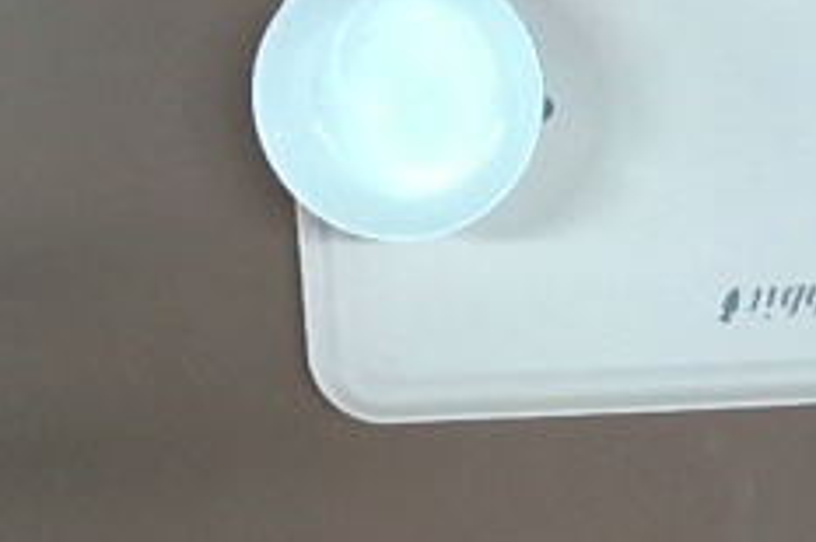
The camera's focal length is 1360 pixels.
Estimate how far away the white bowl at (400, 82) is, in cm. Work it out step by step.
True span ≈ 12.0 cm
Edges: (253, 96), (541, 96)
Apparent span = 541 − 253 = 288 px
Distance from the camera = focal length × true span / apparent span = 1360 × 12.0 / 288 = 56.7 cm
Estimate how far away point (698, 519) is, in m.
0.636
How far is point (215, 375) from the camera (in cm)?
63.1
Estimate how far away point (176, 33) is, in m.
0.609
